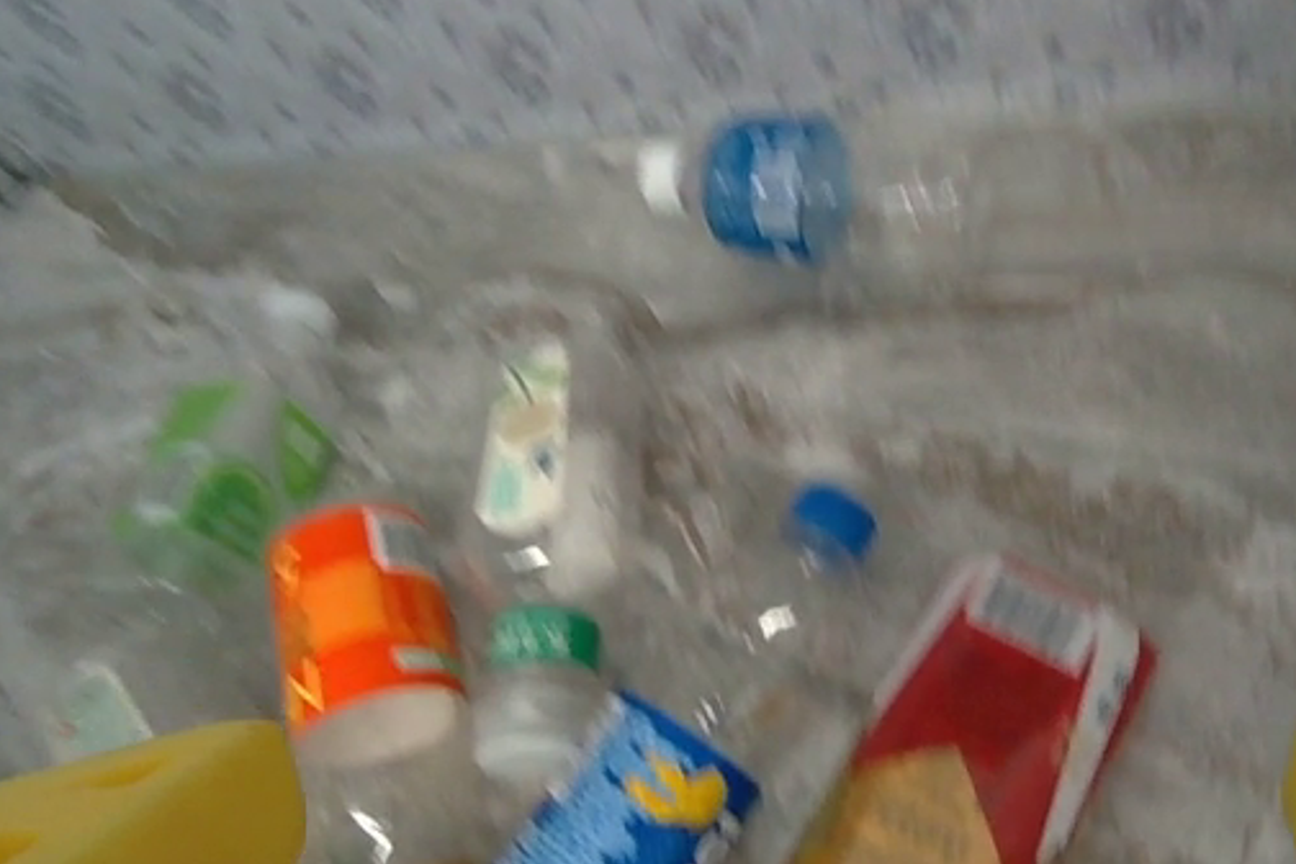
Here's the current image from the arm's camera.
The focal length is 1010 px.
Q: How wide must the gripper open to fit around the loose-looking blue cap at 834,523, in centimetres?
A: 3.0
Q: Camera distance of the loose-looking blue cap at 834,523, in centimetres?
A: 33.9
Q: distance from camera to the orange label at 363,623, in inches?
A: 13.5
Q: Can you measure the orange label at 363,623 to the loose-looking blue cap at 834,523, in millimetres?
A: 165
